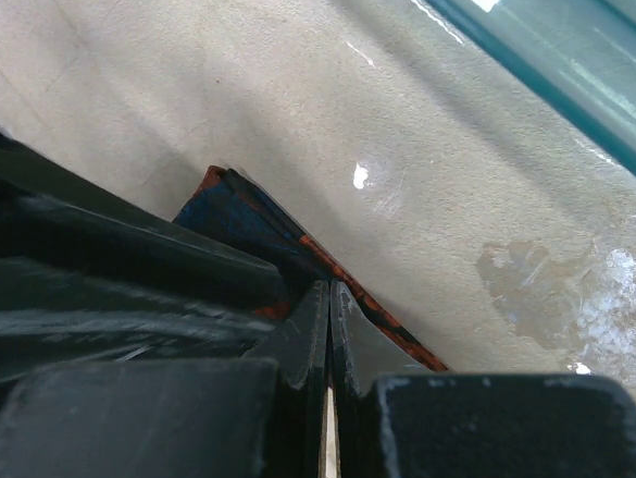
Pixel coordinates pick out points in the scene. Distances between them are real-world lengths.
[INFO] Euclidean distance the point at 61,115 to the point at 344,197: 138 millimeters
[INFO] the point at 61,115 camera range: 193 millimeters
[INFO] the point at 389,161 depth (from camera): 139 millimeters
[INFO] farthest of the point at 344,197 and the point at 195,246: the point at 344,197
[INFO] the point at 350,83 camera range: 139 millimeters
[INFO] the point at 500,269 range from camera: 132 millimeters
[INFO] the point at 618,346 z distance from camera: 123 millimeters
